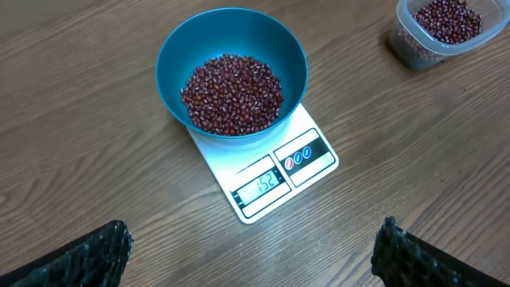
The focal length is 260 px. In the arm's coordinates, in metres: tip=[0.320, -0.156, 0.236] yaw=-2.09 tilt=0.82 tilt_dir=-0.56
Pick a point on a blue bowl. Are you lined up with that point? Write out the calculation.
Blue bowl: pixel (231, 30)
Spot straight below the gripper: (246, 240)
Offset right in the image ≈ -0.026 m
Offset up in the image ≈ 0.253 m
Image right, in the arm's axes = (cos(yaw), sin(yaw)) = (cos(-2.09), sin(-2.09)) = (-0.496, -0.868)
Image up, in the arm's axes = (-sin(yaw), cos(yaw)) = (0.868, -0.496)
Move = offset right × image right + offset up × image up = -0.026 × (-0.496, -0.868) + 0.253 × (0.868, -0.496) = (0.232, -0.103) m
Goal = tip + move = (0.320, -0.156) + (0.232, -0.103) = (0.552, -0.259) m
Length of the move = √(0.232² + (-0.103)²) = 0.254 m
Lined up (within 0.02 m)? 0.254 ≥ 0.02, so no
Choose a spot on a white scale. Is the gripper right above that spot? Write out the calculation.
White scale: pixel (264, 170)
Spot straight below the gripper: (246, 240)
Offset right in the image ≈ 0.022 m
Offset up in the image ≈ 0.085 m
Image right, in the arm's axes = (cos(yaw), sin(yaw)) = (cos(-2.09), sin(-2.09)) = (-0.496, -0.868)
Image up, in the arm's axes = (-sin(yaw), cos(yaw)) = (0.868, -0.496)
Move = offset right × image right + offset up × image up = 0.022 × (-0.496, -0.868) + 0.085 × (0.868, -0.496) = (0.063, -0.061) m
Goal = tip + move = (0.320, -0.156) + (0.063, -0.061) = (0.383, -0.217) m
Length of the move = √(0.063² + (-0.061)²) = 0.088 m
Lined up (within 0.02 m)? 0.088 ≥ 0.02, so no
